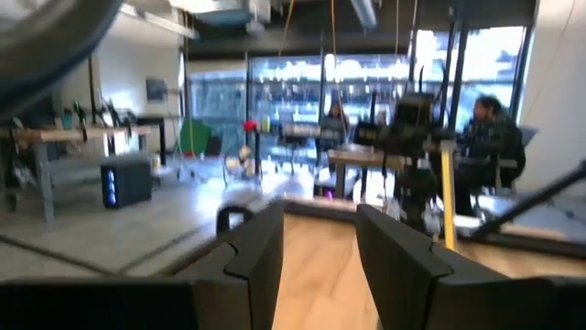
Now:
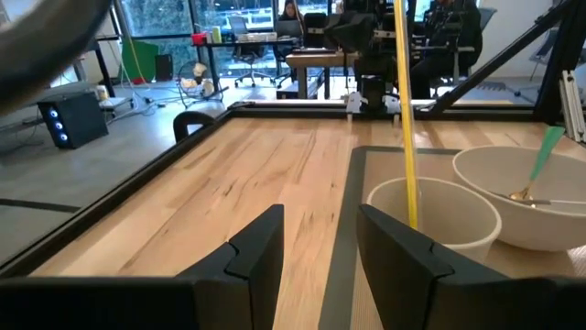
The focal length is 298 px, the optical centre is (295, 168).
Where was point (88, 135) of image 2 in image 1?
[133, 199]
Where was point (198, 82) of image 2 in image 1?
[241, 163]
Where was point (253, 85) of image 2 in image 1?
[292, 172]
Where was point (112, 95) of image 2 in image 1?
[163, 164]
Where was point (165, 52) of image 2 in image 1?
[217, 132]
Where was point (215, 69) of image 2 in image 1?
[259, 152]
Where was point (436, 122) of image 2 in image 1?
[479, 246]
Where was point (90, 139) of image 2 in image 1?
[133, 202]
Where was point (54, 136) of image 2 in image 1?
[105, 196]
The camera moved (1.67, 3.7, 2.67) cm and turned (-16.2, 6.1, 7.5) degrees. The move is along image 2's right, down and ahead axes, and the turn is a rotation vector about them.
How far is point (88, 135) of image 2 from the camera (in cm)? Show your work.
Same point in image 1: (133, 199)
Lens distortion: small
With the camera's turn undone = (133, 199) rotated by (16.2, -6.1, -7.5) degrees = (89, 138)
Parallax in y = 138 - 135 = 3 px, too small to triangulate
Depth ≈ 327.2 cm
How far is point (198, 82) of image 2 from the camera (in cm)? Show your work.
Same point in image 1: (241, 163)
Lens distortion: small
With the camera's turn undone = (241, 163) rotated by (16.2, -6.1, -7.5) degrees = (198, 85)
Parallax in y = 85 - 82 = 3 px, too small to triangulate
Depth ≈ 464.2 cm
